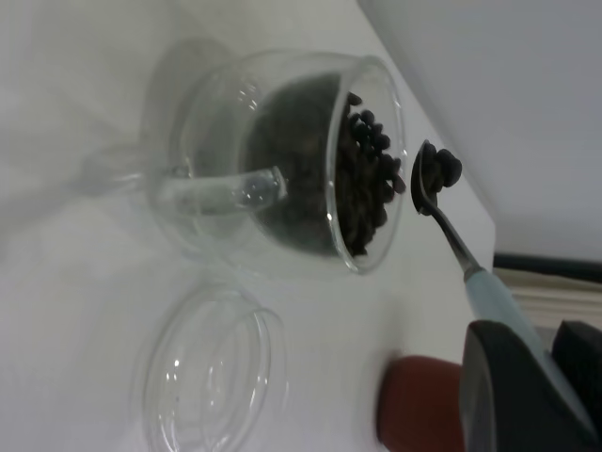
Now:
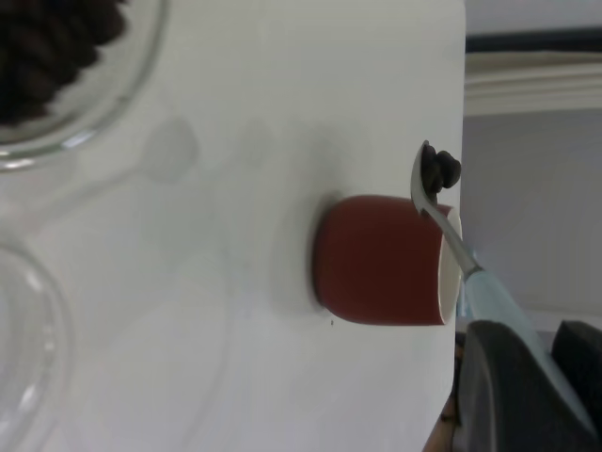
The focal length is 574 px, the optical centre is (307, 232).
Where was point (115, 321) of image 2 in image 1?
[279, 398]
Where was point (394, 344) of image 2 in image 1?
out of view
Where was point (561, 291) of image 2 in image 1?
out of view
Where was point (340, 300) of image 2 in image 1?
[399, 439]
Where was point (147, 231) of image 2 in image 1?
[303, 343]
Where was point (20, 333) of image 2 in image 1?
[244, 385]
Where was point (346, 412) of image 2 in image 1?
out of view
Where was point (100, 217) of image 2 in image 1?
[287, 326]
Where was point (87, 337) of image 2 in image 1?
[266, 402]
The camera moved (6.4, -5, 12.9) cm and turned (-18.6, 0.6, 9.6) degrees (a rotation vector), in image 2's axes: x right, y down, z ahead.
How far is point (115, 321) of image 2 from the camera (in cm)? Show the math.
Match in image 1: (279, 398)
Lens distortion: small
Corrected for the turn = (279, 398) rotated by (18.6, -0.6, -9.6) degrees = (286, 211)
Disparity in x = 286 - 115 = 171 px
Pixels from centre = 286 - 307 = -21 px
Depth = (focal length * move right - pixels from centre * move ahead) / disparity = (574 * 6.4 - (-21) * 12.9) / 171 = (3673.6 - (-270.9)) / 171 = 3944.5 / 171 = 23.1 cm
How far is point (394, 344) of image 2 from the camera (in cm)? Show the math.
Match in image 1: out of view, so can't triangulate
Depth by eye: about 60.1 cm
